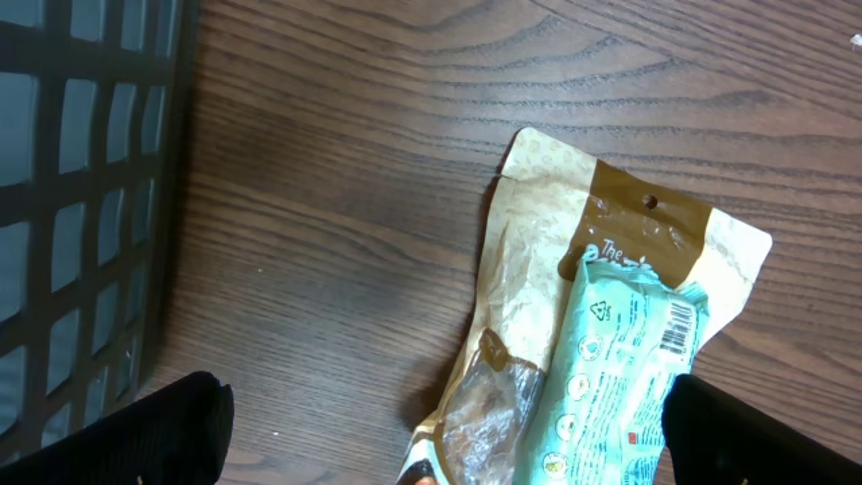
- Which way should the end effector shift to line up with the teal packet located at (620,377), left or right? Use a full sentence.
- From the hand's current position, the teal packet located at (620,377) is to the right.
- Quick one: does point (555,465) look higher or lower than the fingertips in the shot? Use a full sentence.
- Point (555,465) is lower in the shot.
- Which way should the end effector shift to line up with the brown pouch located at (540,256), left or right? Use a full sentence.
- From the hand's current position, the brown pouch located at (540,256) is to the right.
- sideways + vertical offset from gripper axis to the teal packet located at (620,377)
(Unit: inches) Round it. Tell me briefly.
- Move 3 inches to the right and 3 inches down.
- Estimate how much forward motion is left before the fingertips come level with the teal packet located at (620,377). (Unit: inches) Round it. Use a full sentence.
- Only counting the approach direction, the teal packet located at (620,377) is forward of the fingertip plane by 3 inches.
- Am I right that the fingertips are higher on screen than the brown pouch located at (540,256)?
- No.
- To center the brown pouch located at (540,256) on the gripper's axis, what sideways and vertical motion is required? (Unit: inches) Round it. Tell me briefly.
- You'd move 2 inches to the right and 1 inch down.
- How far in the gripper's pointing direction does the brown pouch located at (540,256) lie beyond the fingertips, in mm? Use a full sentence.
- The fingertips would draw even with the brown pouch located at (540,256) after a forward move of 116 millimeters.
